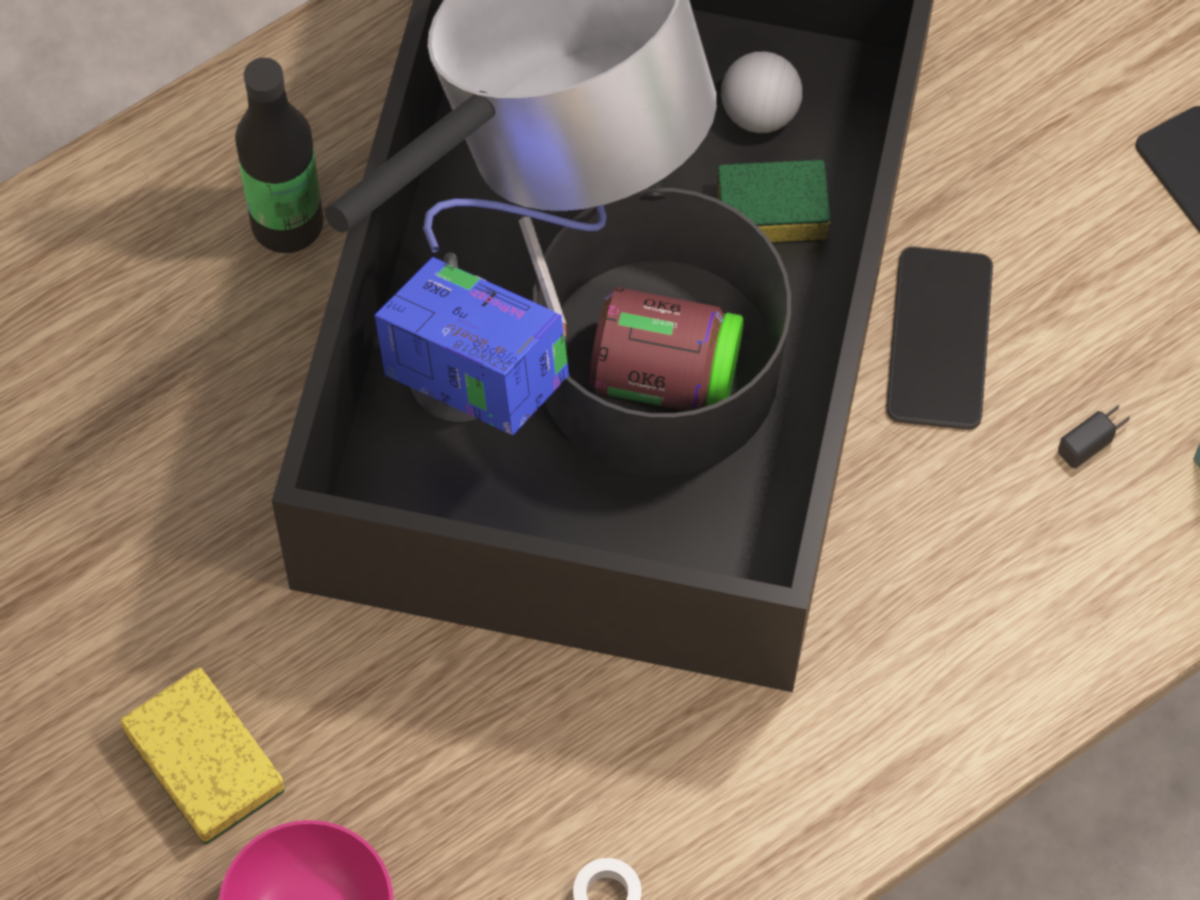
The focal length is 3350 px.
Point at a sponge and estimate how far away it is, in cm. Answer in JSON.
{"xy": [779, 197], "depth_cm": 272.1}
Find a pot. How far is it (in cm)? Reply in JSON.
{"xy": [567, 127], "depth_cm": 248.3}
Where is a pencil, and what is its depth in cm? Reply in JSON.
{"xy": [540, 266], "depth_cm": 259.2}
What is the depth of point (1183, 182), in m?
2.763
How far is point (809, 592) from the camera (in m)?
2.433
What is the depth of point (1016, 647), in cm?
259.8
